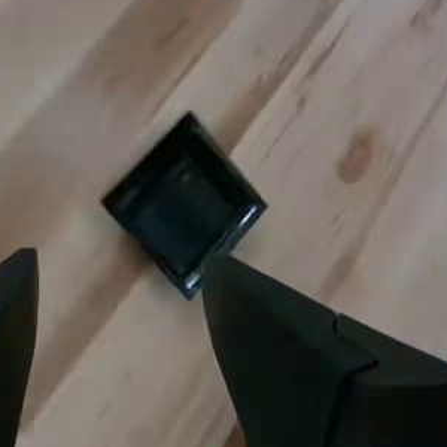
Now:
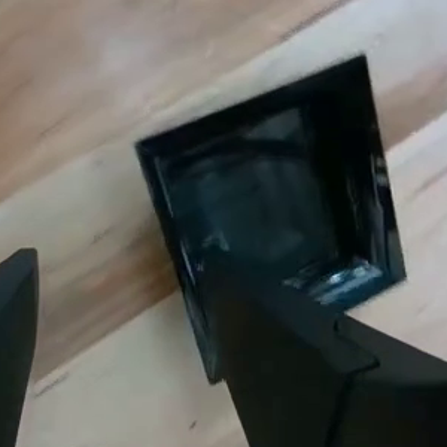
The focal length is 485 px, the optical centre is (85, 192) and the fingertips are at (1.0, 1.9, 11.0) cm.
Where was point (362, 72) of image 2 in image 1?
[193, 121]
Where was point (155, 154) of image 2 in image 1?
[109, 203]
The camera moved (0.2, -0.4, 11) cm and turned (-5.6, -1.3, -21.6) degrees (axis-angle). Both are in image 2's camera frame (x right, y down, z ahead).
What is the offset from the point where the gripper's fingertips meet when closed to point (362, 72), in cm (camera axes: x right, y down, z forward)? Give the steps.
In image 1: (193, 121)
Lens distortion: small
Without the rotation = (193, 121) rotated by (5.6, 1.3, 21.6) degrees = (234, 121)
Disparity in x = 234 - 362 = -128 px
Pixels from centre = 234 - 85 = 149 px
Depth = (focal length × move right - pixels from centre × move ahead) / disparity = (485 × 0.2 - 149 × 11) / (-128) = (97 - 1639) / (-128) = -1542 / (-128) = 12.0 cm
Right of the camera = (x - centre x) × depth / focal length = (362 - 85) × 12.0 / 485 = 6.9 cm
Down from the camera = (y - centre y) × depth / focal length = (72 - 192) × 12.0 / 485 = -3.0 cm
From the fingertips = (right, down, depth) - fingertips = (6.9, -3.0, 12.0) - (1.0, 1.9, 11.0) = (5.9, -4.9, 1.0) cm
Between the fingers? no
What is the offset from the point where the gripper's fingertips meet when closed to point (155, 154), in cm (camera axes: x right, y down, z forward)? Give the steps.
In image 1: (109, 203)
Lens distortion: small
Without the rotation = (109, 203) rotated by (5.6, 1.3, 21.6) degrees = (123, 167)
Disparity in x = 123 - 155 = -32 px
Pixels from centre = 123 - 85 = 38 px
Depth = (focal length × move right - pixels from centre × move ahead) / disparity = (485 × 0.2 - 38 × 11) / (-32) = (97 - 418) / (-32) = -321 / (-32) = 10.0 cm
Right of the camera = (x - centre x) × depth / focal length = (155 - 85) × 10.0 / 485 = 1.4 cm
Down from the camera = (y - centre y) × depth / focal length = (154 - 192) × 10.0 / 485 = -0.8 cm
From the fingertips = (right, down, depth) - fingertips = (1.4, -0.8, 10.0) - (1.0, 1.9, 11.0) = (0.4, -2.7, -1.0) cm
Between the fingers? no
